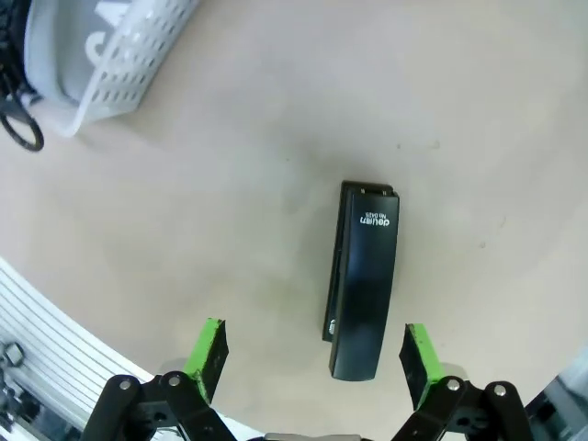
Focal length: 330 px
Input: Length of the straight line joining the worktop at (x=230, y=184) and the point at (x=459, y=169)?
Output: 153 millimetres
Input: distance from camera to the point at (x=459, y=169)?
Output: 201 millimetres
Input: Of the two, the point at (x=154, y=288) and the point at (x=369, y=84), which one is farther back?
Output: the point at (x=154, y=288)
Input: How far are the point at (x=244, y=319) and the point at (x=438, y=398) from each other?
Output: 179 millimetres
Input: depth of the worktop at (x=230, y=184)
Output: 211 millimetres
